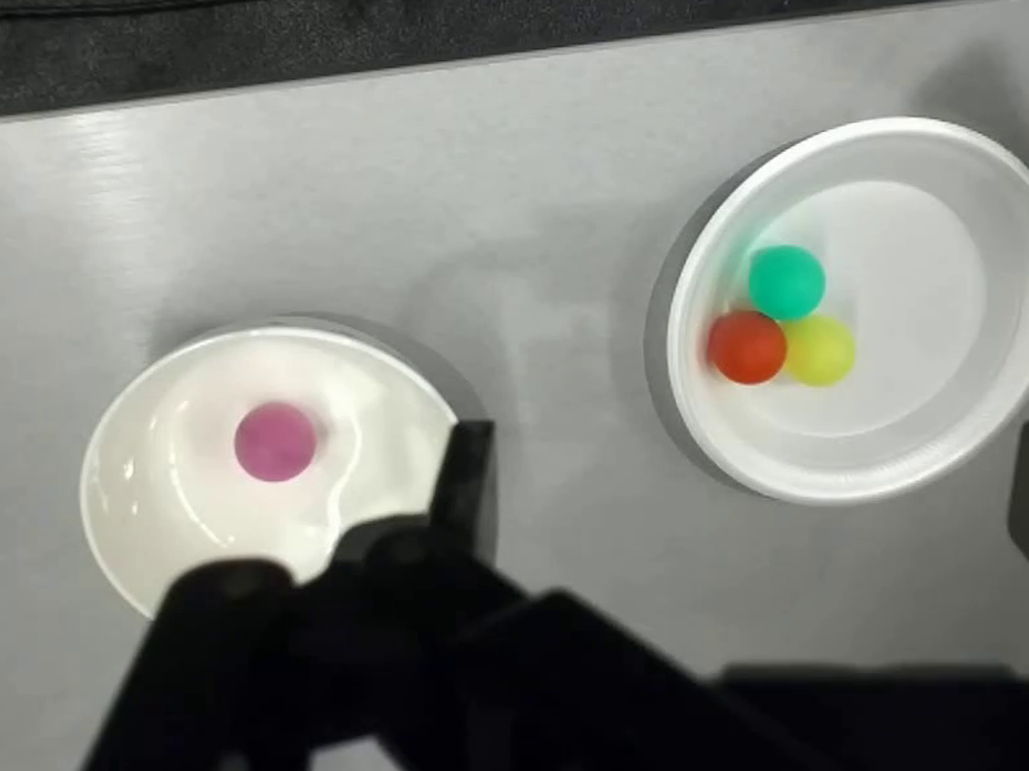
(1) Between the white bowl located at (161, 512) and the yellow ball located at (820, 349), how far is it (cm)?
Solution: ~34.5 cm.
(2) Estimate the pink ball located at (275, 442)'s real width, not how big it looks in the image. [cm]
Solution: ~4.0 cm.
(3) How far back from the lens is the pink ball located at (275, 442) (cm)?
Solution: ~47.1 cm.
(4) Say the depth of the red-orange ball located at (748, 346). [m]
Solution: ~0.490 m.
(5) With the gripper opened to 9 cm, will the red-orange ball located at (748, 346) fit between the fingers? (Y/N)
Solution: Y.
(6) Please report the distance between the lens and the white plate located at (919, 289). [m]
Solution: ~0.536 m.
